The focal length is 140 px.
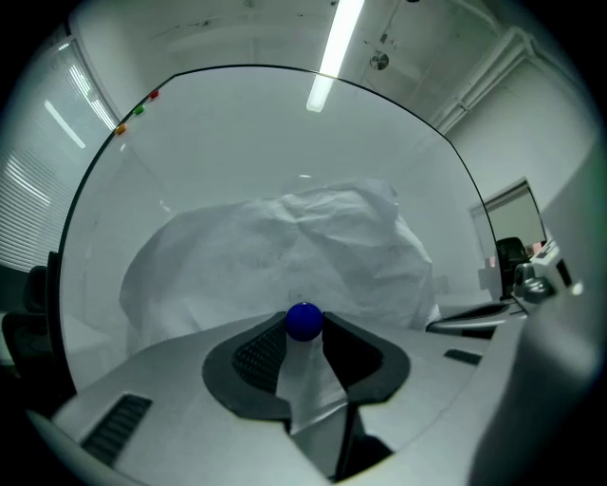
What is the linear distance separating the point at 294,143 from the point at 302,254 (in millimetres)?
138

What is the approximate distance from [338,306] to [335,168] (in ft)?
0.492

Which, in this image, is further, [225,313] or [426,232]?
[426,232]

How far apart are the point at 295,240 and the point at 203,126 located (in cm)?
20.3

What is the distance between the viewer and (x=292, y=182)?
139 mm

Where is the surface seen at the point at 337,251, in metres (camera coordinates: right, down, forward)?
(0.031, 0.007, 0.128)

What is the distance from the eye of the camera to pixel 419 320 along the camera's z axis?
0.127m

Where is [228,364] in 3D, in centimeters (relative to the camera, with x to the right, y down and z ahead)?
(-2.9, 4.7, 4.1)

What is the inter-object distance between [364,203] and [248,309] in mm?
153

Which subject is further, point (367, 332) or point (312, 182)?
point (312, 182)

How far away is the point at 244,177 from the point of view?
0.423 feet

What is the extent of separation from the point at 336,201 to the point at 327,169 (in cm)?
4.5

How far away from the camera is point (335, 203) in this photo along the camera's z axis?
141 mm

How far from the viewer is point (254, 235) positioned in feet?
0.379

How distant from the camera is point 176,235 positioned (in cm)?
9.7

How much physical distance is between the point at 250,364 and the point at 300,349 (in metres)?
0.056

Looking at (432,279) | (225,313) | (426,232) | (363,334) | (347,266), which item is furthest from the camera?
(426,232)

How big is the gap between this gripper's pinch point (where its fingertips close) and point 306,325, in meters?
0.014

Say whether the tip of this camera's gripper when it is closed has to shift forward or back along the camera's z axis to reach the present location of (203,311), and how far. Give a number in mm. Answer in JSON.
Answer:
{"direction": "back", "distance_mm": 20}

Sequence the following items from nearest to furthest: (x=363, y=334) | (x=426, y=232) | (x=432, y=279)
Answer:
(x=363, y=334), (x=432, y=279), (x=426, y=232)

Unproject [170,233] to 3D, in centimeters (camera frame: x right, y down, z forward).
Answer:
(-11.0, -0.8, 9.4)

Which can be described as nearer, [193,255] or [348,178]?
[193,255]

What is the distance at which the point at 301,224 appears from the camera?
12.7 cm

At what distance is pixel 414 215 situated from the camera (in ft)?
0.559

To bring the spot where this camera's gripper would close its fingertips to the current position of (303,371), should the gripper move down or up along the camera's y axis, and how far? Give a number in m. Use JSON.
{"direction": "down", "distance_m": 0.054}

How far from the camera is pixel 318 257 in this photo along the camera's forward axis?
12.3cm

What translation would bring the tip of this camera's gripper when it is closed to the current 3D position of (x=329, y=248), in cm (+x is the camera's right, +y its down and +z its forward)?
(1.6, -4.9, 1.7)
